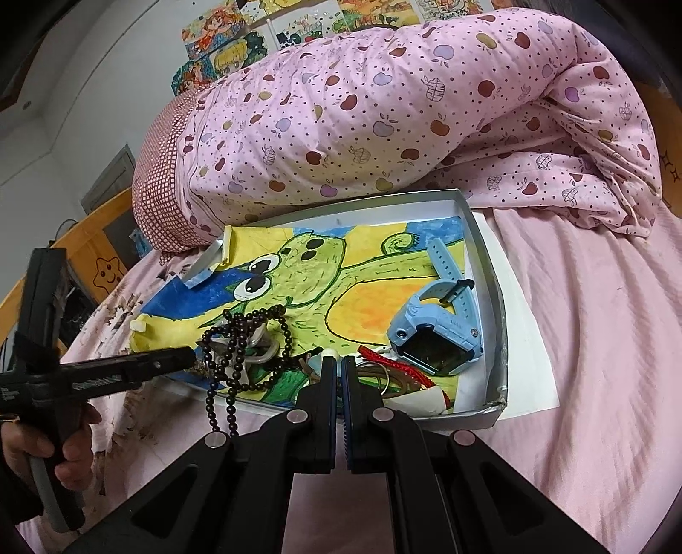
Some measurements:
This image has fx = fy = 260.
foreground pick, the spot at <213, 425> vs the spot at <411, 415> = the spot at <411, 415>
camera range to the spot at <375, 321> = 201 millimetres
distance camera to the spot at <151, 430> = 175 millimetres
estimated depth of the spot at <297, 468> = 66 millimetres
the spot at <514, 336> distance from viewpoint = 148 millimetres
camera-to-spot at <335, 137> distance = 228 millimetres
